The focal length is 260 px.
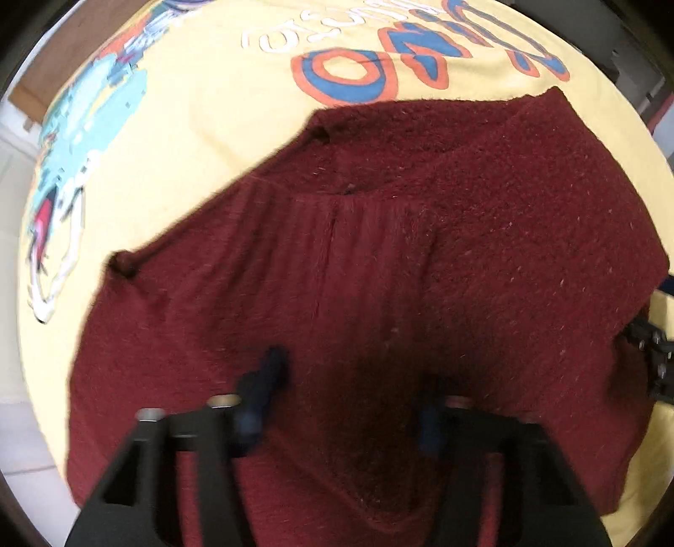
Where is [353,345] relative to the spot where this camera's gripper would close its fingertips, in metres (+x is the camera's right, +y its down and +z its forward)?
(0.006, -0.012, -0.033)

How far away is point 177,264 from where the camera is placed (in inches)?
4.58

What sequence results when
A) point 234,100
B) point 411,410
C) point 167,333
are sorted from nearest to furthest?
point 411,410 < point 167,333 < point 234,100

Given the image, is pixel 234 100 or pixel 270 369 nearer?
pixel 270 369

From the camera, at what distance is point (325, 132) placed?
0.382 ft

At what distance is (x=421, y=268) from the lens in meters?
0.098

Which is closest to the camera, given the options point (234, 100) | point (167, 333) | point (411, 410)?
point (411, 410)

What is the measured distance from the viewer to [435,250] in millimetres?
99

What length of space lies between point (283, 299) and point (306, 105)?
0.383 feet

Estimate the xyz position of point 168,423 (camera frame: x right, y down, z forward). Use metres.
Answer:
(-0.056, 0.046, 0.063)

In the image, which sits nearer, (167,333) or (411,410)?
(411,410)

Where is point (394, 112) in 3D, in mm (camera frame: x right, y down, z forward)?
(28, -87, 109)

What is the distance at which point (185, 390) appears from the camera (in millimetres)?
104

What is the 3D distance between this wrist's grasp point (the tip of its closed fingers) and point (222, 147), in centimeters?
13.9

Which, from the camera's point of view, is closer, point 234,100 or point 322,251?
point 322,251

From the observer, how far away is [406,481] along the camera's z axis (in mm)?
85

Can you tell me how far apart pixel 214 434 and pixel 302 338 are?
0.052 metres

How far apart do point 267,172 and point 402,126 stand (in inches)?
2.79

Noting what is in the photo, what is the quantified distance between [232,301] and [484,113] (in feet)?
0.534

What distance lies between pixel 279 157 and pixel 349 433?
12.9 centimetres

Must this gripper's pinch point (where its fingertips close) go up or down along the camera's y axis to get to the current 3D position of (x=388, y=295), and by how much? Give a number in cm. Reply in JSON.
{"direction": "up", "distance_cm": 3.1}

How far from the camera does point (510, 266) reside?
0.300ft

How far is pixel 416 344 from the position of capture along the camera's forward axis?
0.310ft

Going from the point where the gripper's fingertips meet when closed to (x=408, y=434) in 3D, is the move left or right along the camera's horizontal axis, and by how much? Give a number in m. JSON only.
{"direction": "right", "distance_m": 0.028}

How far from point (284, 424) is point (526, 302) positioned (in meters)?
0.113

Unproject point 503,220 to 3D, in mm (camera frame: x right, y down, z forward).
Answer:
(72, -28, 96)

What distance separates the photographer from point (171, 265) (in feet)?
0.384
